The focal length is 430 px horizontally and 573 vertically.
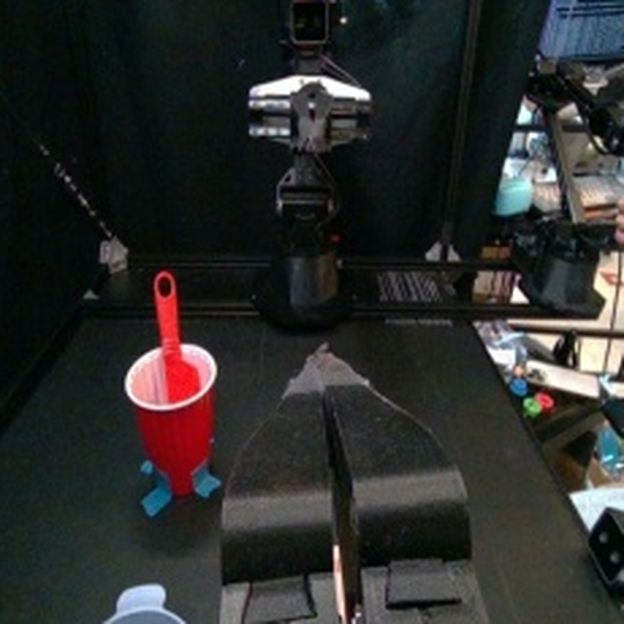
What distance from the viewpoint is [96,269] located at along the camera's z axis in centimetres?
90.5

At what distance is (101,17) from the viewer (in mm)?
826

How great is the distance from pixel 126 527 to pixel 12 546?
0.374 ft

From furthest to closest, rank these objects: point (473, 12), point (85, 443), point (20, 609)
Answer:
point (473, 12)
point (85, 443)
point (20, 609)

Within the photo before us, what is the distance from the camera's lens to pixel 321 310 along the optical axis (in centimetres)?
77.4

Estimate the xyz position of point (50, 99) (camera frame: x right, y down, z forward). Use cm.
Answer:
(-46.6, -28.5, 75.2)

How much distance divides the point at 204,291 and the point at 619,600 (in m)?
0.736

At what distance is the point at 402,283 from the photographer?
91.1 cm

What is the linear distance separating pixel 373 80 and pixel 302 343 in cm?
44.8

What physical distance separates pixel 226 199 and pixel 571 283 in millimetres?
720

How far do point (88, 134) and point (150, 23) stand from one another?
21.2 centimetres

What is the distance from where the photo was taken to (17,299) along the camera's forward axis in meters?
0.666

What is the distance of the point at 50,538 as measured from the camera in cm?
45.1

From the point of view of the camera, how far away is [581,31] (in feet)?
5.764

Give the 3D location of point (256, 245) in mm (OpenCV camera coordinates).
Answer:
(-131, -117, 1002)

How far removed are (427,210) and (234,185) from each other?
44.0cm

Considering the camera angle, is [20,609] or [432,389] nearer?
[20,609]

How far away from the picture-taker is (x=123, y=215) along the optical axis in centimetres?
96.4

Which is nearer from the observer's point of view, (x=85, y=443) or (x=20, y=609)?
(x=20, y=609)

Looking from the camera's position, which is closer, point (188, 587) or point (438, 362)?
point (188, 587)

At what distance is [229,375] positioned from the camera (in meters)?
0.658

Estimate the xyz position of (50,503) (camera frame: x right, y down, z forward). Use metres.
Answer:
(-0.299, 0.164, 0.482)

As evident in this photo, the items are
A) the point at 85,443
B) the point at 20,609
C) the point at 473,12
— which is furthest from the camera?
the point at 473,12
